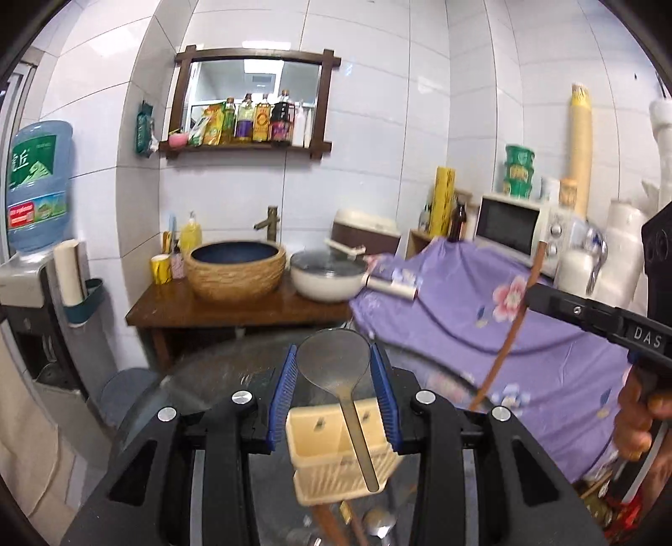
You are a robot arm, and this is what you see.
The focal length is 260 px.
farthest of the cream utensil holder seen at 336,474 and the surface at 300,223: The surface at 300,223
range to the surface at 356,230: 102 centimeters
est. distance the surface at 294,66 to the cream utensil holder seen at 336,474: 140 centimeters
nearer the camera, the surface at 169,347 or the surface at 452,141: The surface at 169,347
